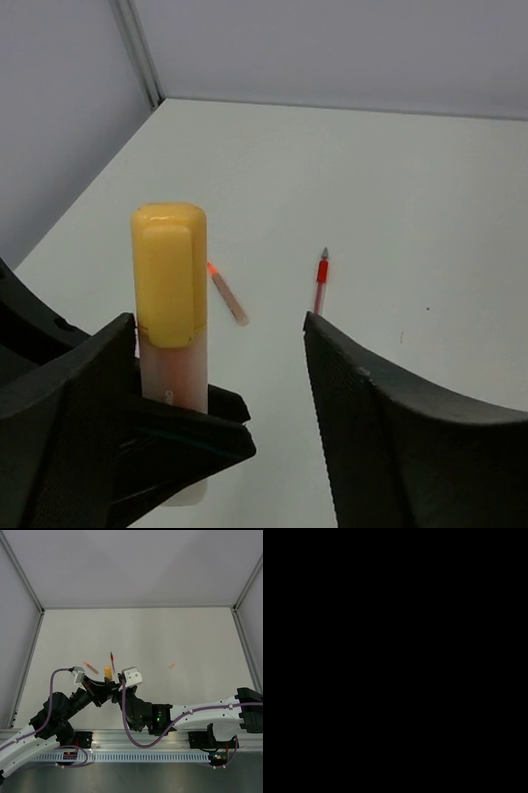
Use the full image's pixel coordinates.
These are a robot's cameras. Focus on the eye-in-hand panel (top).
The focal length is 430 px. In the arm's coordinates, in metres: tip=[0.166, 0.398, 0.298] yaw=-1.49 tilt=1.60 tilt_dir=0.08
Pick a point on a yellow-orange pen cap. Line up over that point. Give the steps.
Yellow-orange pen cap: at (168, 276)
Where the gripper would land: (217, 325)
Offset right in the picture ≈ -0.009 m
Offset up in the picture ≈ 0.000 m
Picture right, in the arm's axes = (cos(yaw), sin(yaw)) = (cos(-1.49), sin(-1.49)) = (0.081, -0.997)
Picture up, in the arm's axes = (-sin(yaw), cos(yaw)) = (0.997, 0.081)
Move = offset right × picture right + offset up × picture up = -0.009 × (0.081, -0.997) + 0.000 × (0.997, 0.081) = (-0.001, 0.009) m
New position = tip + move = (0.166, 0.398) + (-0.001, 0.009) = (0.165, 0.407) m
Distance to move = √((-0.001)² + 0.009²) = 0.009 m
Lined up already (within 0.02 m)? 0.009 < 0.02, so yes
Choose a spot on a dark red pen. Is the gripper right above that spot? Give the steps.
Dark red pen: at (321, 281)
Where the gripper would land: (217, 325)
Offset right in the picture ≈ 0.060 m
Offset up in the picture ≈ 0.233 m
Picture right, in the arm's axes = (cos(yaw), sin(yaw)) = (cos(-1.49), sin(-1.49)) = (0.081, -0.997)
Picture up, in the arm's axes = (-sin(yaw), cos(yaw)) = (0.997, 0.081)
Move = offset right × picture right + offset up × picture up = 0.060 × (0.081, -0.997) + 0.233 × (0.997, 0.081) = (0.237, -0.041) m
New position = tip + move = (0.166, 0.398) + (0.237, -0.041) = (0.403, 0.357) m
Distance to move = √(0.237² + (-0.041)²) = 0.241 m
Lined up (within 0.02 m)? 0.241 ≥ 0.02, so no
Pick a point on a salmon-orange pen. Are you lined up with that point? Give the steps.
Salmon-orange pen: at (228, 295)
Where the gripper would land: (217, 325)
Offset right in the picture ≈ -0.050 m (measured in the arm's xy plane; from this camera angle, the point appears right of the landing spot)
Offset up in the picture ≈ 0.231 m
Picture right, in the arm's axes = (cos(yaw), sin(yaw)) = (cos(-1.49), sin(-1.49)) = (0.081, -0.997)
Picture up, in the arm's axes = (-sin(yaw), cos(yaw)) = (0.997, 0.081)
Move = offset right × picture right + offset up × picture up = -0.050 × (0.081, -0.997) + 0.231 × (0.997, 0.081) = (0.226, 0.069) m
New position = tip + move = (0.166, 0.398) + (0.226, 0.069) = (0.392, 0.467) m
Distance to move = √(0.226² + 0.069²) = 0.236 m
Lined up (within 0.02 m)? 0.236 ≥ 0.02, so no
